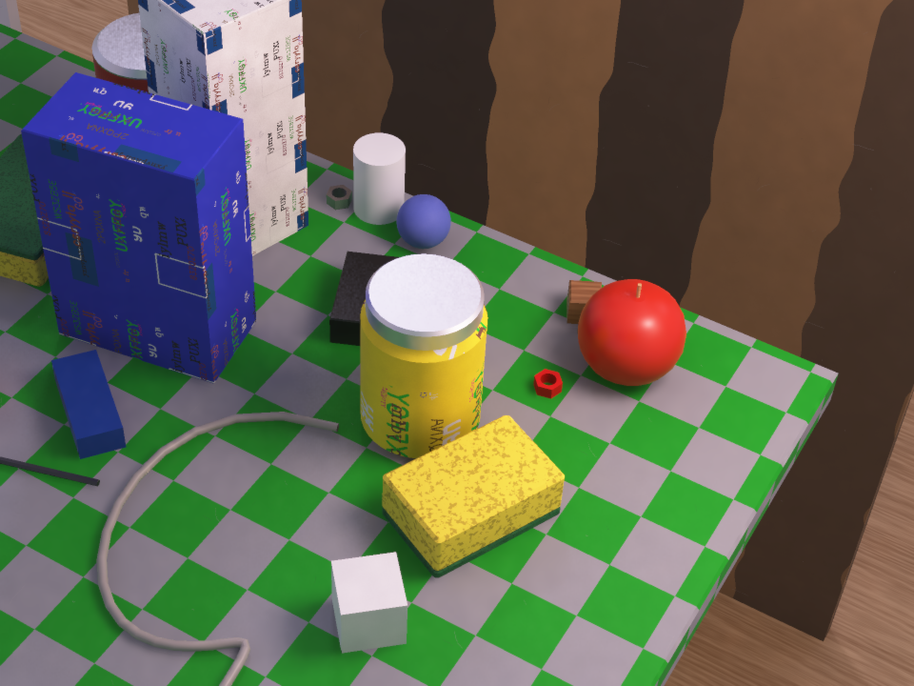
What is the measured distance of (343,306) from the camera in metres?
1.054

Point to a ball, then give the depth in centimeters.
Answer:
(424, 221), 110.2 centimeters

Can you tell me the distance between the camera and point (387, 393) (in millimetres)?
956

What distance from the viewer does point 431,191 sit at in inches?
65.99

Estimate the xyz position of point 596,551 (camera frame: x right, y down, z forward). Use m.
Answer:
(0.081, 0.121, 0.953)

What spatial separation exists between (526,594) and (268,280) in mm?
301

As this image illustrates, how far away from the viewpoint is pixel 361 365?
0.973 meters

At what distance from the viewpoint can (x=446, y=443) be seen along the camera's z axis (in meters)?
0.984

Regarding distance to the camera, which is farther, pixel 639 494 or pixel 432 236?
pixel 432 236

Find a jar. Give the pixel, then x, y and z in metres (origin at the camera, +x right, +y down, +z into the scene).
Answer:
(422, 353), at (-0.020, 0.006, 0.929)

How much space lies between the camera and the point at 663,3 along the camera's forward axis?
1.386 m

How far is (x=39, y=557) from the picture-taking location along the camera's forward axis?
3.063 ft

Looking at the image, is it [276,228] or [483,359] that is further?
[276,228]

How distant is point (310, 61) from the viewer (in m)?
1.651

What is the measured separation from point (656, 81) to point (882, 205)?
0.222 metres

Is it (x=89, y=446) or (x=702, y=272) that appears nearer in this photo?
(x=89, y=446)

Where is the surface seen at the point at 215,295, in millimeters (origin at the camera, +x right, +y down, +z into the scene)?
(-146, -28, 992)

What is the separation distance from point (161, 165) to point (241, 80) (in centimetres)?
11.4

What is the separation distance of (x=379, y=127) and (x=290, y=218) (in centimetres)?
55.4
